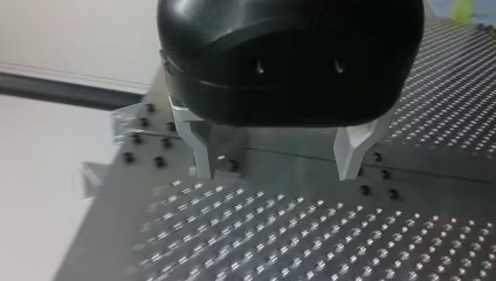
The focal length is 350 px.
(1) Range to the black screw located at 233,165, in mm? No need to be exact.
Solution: 356 mm
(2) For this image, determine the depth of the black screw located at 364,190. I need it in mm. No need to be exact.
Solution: 366 mm
